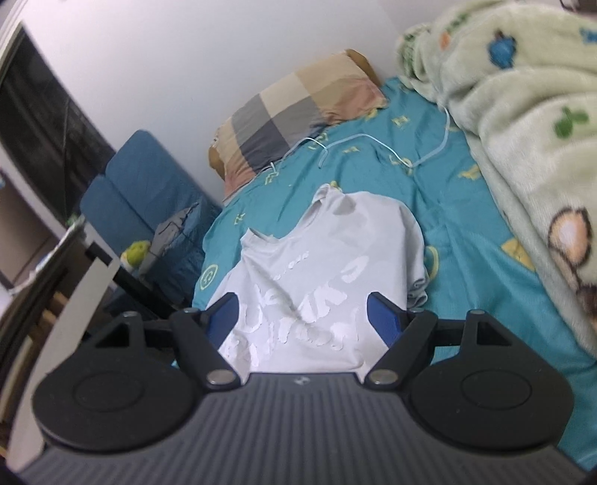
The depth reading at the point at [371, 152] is 64 cm.
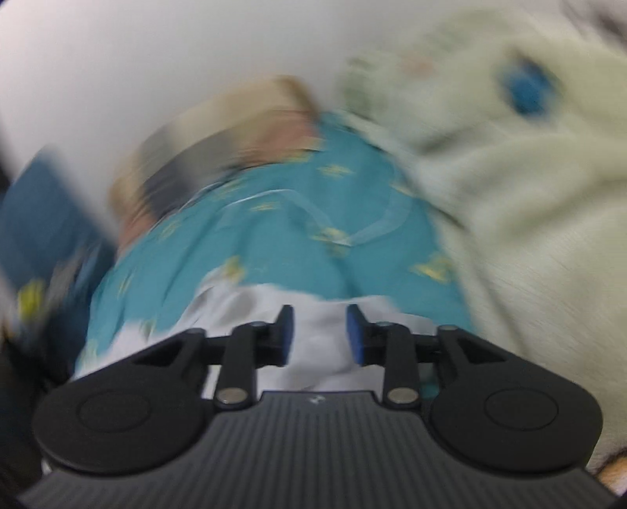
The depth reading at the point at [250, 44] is 91 cm.
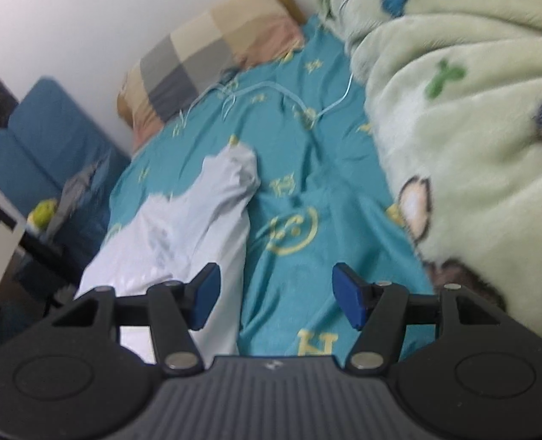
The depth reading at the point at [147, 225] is 59 cm.
